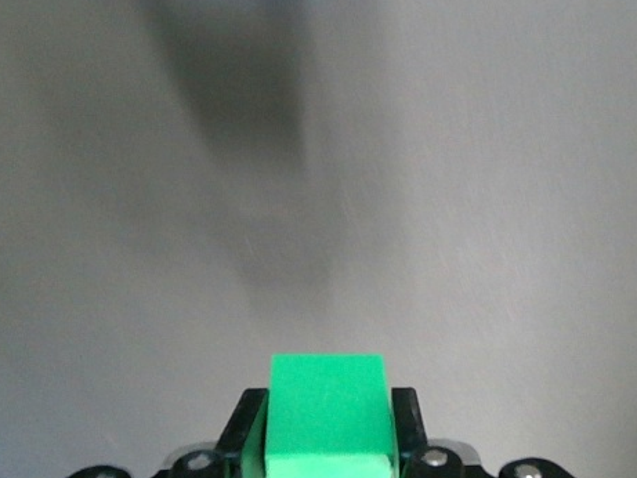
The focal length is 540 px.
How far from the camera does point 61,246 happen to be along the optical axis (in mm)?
250

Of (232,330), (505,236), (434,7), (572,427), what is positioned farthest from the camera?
(572,427)

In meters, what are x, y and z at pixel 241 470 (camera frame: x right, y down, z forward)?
(-0.018, 0.054, 0.127)

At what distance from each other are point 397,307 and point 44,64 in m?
0.18

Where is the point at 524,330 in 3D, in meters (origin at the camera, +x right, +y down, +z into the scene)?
(0.109, 0.049, 0.275)

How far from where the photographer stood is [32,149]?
8.65 inches

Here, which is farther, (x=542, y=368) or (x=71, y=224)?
(x=542, y=368)

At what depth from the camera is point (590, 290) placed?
25.6cm

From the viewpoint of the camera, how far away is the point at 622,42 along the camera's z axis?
0.598 feet

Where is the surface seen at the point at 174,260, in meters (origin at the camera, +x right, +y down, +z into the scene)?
(-0.066, 0.010, 0.253)

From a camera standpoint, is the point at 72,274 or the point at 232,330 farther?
the point at 232,330

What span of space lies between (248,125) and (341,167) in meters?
0.04

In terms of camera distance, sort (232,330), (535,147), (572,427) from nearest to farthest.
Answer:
(535,147), (232,330), (572,427)

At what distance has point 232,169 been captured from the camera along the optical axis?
0.22 metres

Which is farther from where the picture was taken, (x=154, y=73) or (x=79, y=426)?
(x=79, y=426)

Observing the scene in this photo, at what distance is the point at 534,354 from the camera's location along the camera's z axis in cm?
28.6

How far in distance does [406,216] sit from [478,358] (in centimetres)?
10.7

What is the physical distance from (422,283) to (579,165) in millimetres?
89

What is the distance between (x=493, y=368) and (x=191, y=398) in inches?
6.88

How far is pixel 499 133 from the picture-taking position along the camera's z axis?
0.21 m

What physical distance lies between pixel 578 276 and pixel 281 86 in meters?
0.17

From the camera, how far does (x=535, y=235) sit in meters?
0.24

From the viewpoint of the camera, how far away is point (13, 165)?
0.23m
